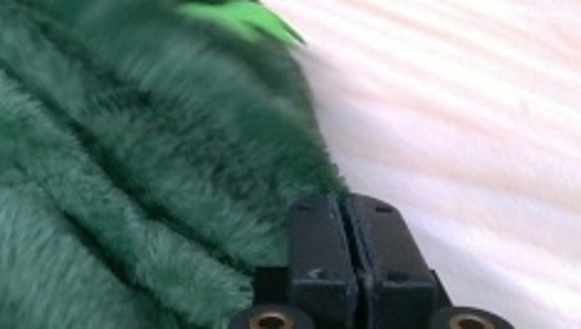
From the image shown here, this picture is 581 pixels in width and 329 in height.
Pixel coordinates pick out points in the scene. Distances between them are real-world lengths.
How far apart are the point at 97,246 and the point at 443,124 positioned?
0.105m

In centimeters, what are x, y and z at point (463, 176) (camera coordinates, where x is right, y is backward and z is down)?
(5.0, -15.5, 0.4)

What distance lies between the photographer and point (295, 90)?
14.9 cm

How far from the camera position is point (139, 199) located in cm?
12.8

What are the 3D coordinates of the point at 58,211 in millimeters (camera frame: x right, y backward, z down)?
(-52, -120, 11)

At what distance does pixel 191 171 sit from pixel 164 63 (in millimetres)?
33

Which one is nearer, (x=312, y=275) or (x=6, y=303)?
(x=312, y=275)

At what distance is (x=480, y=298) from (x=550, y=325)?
0.017 m

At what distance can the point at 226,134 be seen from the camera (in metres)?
0.129

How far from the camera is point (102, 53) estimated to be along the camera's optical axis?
0.148 m

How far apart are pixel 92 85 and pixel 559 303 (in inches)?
5.15

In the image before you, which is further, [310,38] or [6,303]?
[310,38]

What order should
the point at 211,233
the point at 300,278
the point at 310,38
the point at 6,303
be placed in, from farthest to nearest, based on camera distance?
the point at 310,38 > the point at 211,233 > the point at 6,303 > the point at 300,278

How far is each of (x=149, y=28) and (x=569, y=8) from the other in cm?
13.9

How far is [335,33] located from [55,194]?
0.361 ft

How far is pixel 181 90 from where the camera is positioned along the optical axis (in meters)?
0.135

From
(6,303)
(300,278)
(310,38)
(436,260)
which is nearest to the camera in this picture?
(300,278)

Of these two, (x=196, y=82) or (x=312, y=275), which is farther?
(x=196, y=82)

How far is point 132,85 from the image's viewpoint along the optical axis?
140 millimetres

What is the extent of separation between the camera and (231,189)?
0.399ft

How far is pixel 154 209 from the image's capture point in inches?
4.95

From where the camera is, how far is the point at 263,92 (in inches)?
5.28

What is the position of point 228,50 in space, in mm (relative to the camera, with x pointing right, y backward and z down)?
(-16, -143, -30)
